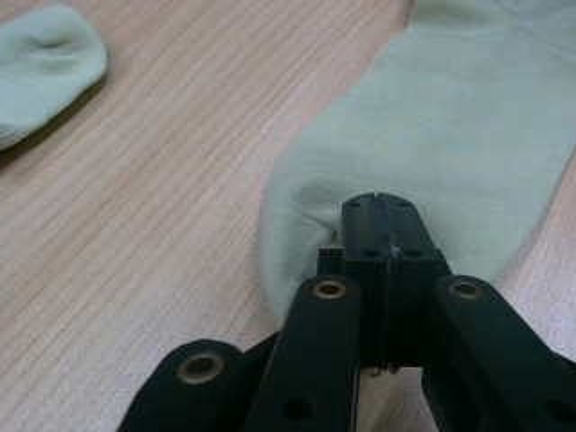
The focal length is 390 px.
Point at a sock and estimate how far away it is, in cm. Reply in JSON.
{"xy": [477, 116], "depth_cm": 13.5}
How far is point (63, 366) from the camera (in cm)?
10.1
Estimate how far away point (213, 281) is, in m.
0.111
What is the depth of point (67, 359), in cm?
10.2
